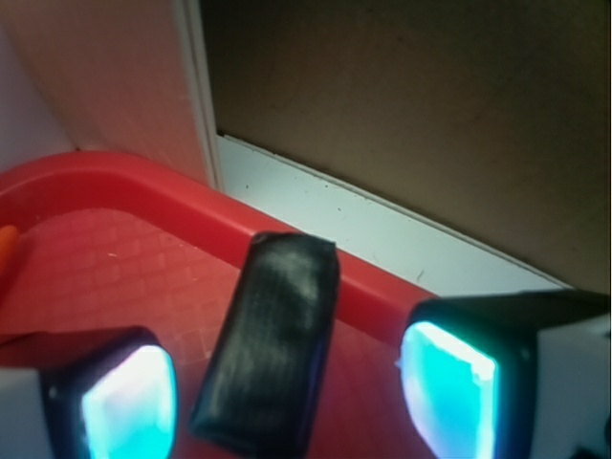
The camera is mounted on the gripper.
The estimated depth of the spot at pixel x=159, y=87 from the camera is 8.5 centimetres.
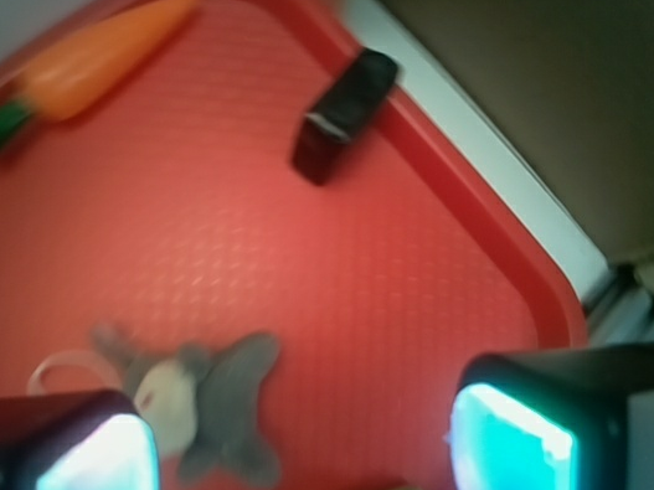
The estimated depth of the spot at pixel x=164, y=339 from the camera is 17.9 centimetres.
